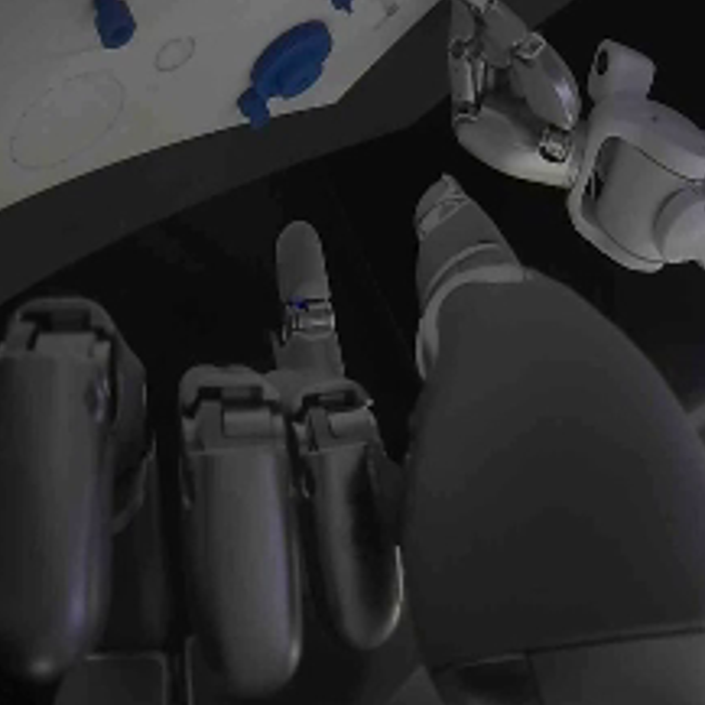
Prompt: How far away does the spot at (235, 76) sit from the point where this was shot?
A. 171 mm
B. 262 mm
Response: B

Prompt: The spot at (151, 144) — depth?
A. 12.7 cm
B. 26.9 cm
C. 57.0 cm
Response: B

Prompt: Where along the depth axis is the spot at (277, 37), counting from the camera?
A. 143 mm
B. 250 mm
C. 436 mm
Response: B

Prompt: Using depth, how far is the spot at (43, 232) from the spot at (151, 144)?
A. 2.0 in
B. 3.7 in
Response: B

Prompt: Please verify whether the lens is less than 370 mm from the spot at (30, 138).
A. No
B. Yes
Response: B

